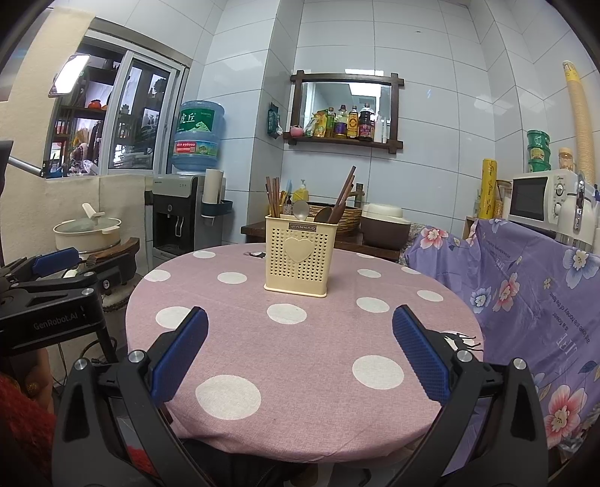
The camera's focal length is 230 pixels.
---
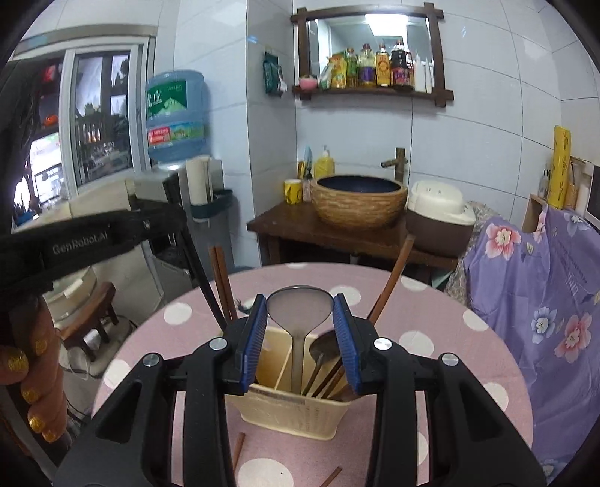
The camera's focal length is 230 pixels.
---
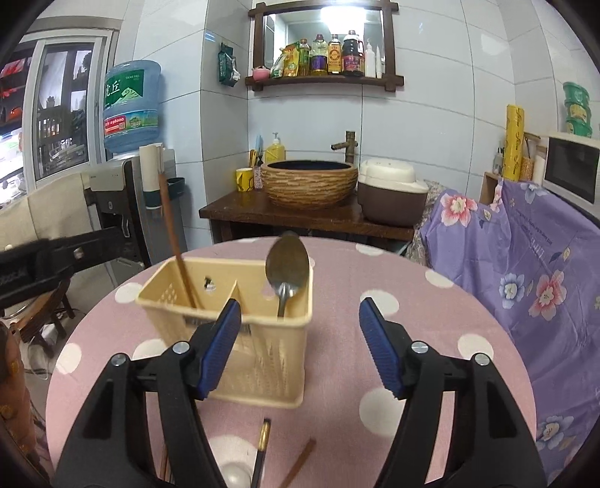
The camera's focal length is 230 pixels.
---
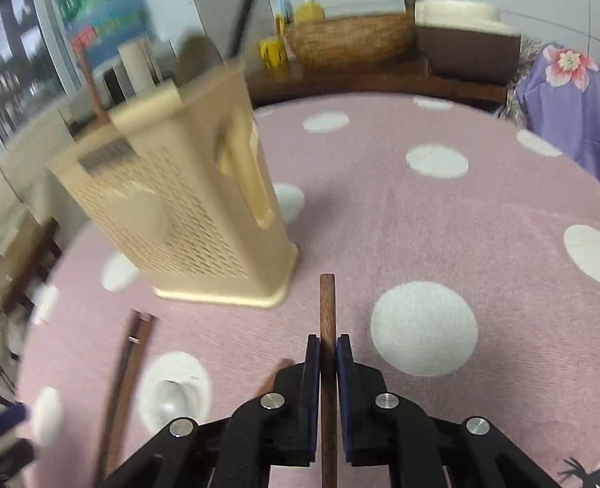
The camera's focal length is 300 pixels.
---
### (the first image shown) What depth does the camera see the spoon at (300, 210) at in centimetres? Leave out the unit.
47.5

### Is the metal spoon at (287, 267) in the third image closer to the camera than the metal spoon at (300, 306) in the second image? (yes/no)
no

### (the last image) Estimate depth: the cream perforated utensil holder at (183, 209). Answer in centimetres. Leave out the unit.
15.4

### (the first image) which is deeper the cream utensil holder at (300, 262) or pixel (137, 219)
pixel (137, 219)

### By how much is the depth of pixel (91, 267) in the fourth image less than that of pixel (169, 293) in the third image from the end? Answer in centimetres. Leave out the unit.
73.4

